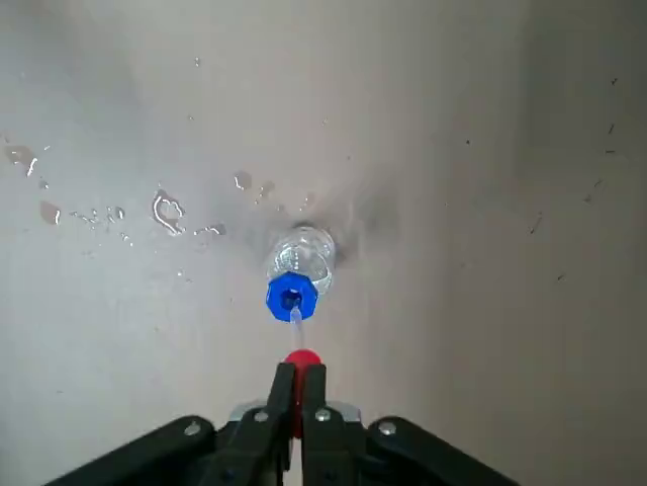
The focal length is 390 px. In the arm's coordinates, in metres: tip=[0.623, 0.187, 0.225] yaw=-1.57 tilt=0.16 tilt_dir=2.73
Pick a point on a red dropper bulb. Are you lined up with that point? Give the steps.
Red dropper bulb: at (299, 357)
Going straight down, the gripper lands at: (327, 261)
Offset right in the image ≈ -0.001 m
Offset up in the image ≈ 0.009 m (measured in the arm's xy plane; from this camera angle, the point appears below the landing spot)
Image right, in the arm's axes = (cos(yaw), sin(yaw)) = (cos(-1.57), sin(-1.57)) = (0.001, -1.000)
Image up, in the arm's axes = (-sin(yaw), cos(yaw)) = (1.000, 0.001)
Move = offset right × image right + offset up × image up = -0.001 × (0.001, -1.000) + 0.009 × (1.000, 0.001) = (0.009, 0.001) m
Goal = tip + move = (0.623, 0.187) + (0.009, 0.001) = (0.632, 0.188) m
Length of the move = √(0.009² + 0.001²) = 0.009 m
Lined up (within 0.02 m)? 0.009 < 0.02, so yes
